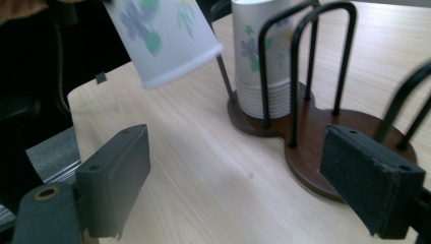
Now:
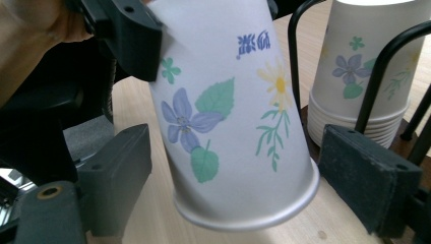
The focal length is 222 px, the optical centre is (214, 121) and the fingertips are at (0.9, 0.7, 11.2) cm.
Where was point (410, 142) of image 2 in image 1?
[310, 102]
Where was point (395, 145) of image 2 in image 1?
[301, 107]
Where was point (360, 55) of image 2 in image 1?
[253, 38]
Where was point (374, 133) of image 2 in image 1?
[278, 96]
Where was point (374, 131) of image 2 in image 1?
[277, 94]
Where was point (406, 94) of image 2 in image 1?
[292, 63]
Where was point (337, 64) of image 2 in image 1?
[242, 47]
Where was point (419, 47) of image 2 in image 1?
[288, 30]
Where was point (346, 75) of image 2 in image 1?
[249, 54]
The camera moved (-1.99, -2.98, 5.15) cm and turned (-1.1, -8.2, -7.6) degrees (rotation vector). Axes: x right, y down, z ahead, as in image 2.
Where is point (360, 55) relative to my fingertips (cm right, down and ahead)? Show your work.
Same point in image 1: (253, 38)
Lens distortion: small
Corrected for the turn = (253, 38) rotated by (1.1, 8.2, 7.6) degrees = (299, 38)
Disparity in x = 299 − 360 = -61 px
Pixels from centre = 299 − 214 = 85 px
Depth = (focal length × move right − pixels from centre × move ahead) ÷ disparity = (222 × (-1.99) − 85 × 5.15) ÷ (-61) = (-441.78 − 437.75) ÷ (-61) = -879.53 ÷ (-61) = 14.4 cm
Right of the camera = (x − centre x) × depth ÷ focal length = (360 − 214) × 14.4 ÷ 222 = 9.5 cm
Down from the camera = (y − centre y) × depth ÷ focal length = (55 − 121) × 14.4 ÷ 222 = -4.3 cm
Offset = (right, down, depth) − fingertips = (9.5, -4.3, 14.4) − (0.9, 0.7, 11.2) = (8.6, -5.0, 3.2) cm
Would closing now pinch that exact spot? no
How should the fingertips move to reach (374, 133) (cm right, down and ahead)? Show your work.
Same point in image 1: (278, 96)
Lens distortion: small
Corrected for the turn = (278, 96) rotated by (1.1, 8.2, 7.6) degrees = (318, 102)
Disparity in x = 318 − 374 = -56 px
Pixels from centre = 318 − 214 = 104 px
Depth = (focal length × move right − pixels from centre × move ahead) ÷ disparity = (222 × (-1.99) − 104 × 5.15) ÷ (-56) = (-441.78 − 535.6) ÷ (-56) = -977.38 ÷ (-56) = 17.5 cm
Right of the camera = (x − centre x) × depth ÷ focal length = (374 − 214) × 17.5 ÷ 222 = 12.6 cm
Down from the camera = (y − centre y) × depth ÷ focal length = (133 − 121) × 17.5 ÷ 222 = 0.9 cm
Offset = (right, down, depth) − fingertips = (12.6, 0.9, 17.5) − (0.9, 0.7, 11.2) = (11.7, 0.2, 6.3) cm
Would closing now pinch that exact spot? no
